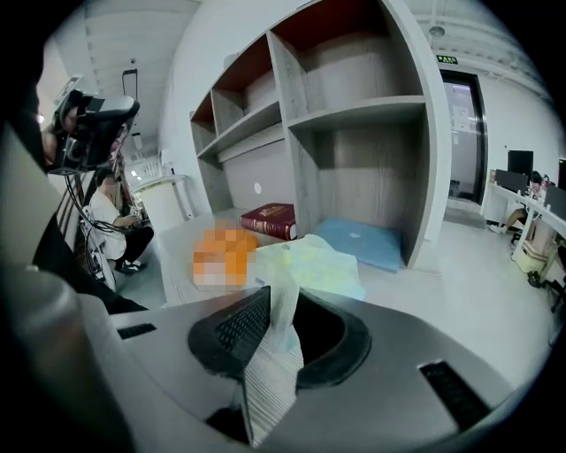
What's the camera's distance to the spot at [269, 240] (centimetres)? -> Approximately 37 cm
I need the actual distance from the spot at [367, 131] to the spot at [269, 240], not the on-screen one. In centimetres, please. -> Approximately 37 cm
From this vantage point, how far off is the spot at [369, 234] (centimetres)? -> Approximately 30 cm
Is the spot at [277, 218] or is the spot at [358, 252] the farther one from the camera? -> The spot at [277, 218]
